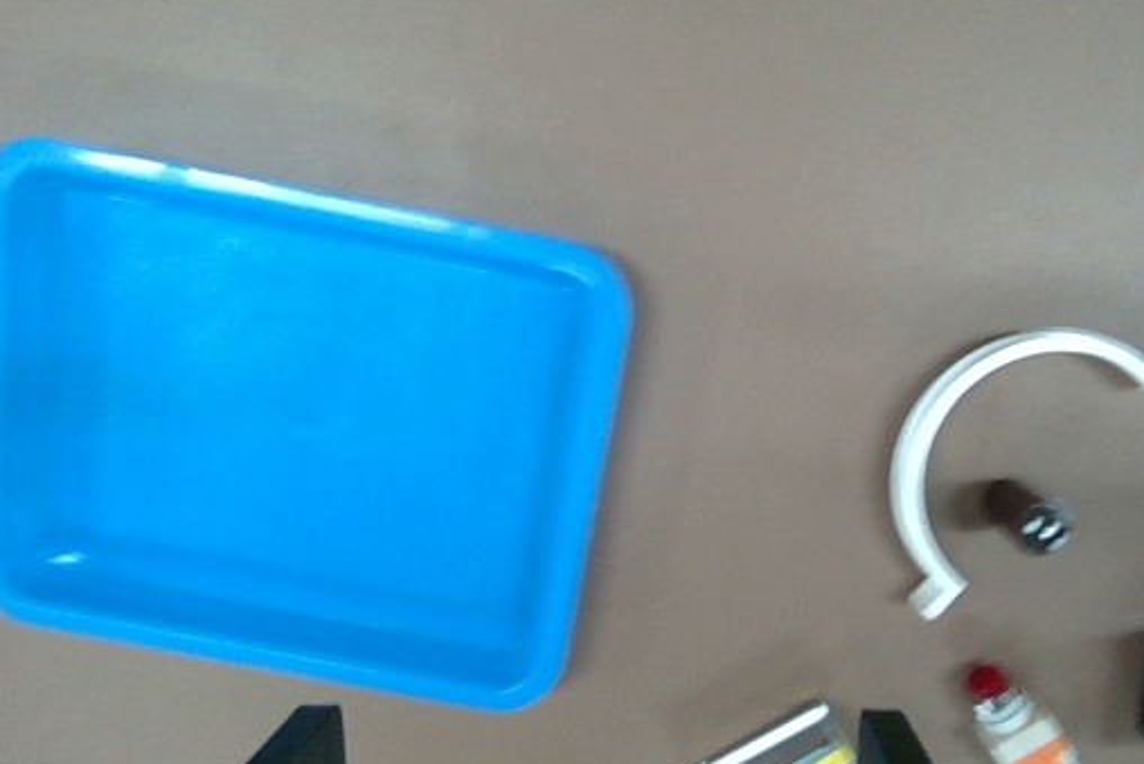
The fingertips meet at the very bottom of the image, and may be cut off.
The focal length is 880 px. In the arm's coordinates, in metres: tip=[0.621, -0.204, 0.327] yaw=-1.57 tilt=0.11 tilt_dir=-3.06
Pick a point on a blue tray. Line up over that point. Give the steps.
Blue tray: pixel (291, 427)
Spot straight below the gripper: (632, 424)
Error right in the picture ≈ -0.189 m
Error up in the picture ≈ 0.002 m
Picture right, in the arm's axes = (cos(yaw), sin(yaw)) = (cos(-1.57), sin(-1.57)) = (0.001, -1.000)
Picture up, in the arm's axes = (-sin(yaw), cos(yaw)) = (1.000, 0.001)
Move = error right · picture right + error up · picture up = -0.189 · (0.001, -1.000) + 0.002 · (1.000, 0.001) = (0.002, 0.189) m
Goal = tip + move = (0.621, -0.204) + (0.002, 0.189) = (0.623, -0.015) m
Length of the move = √(0.002² + 0.189²) = 0.189 m
Lined up to begin with (within 0.02 m)? 0.189 ≥ 0.02, so no
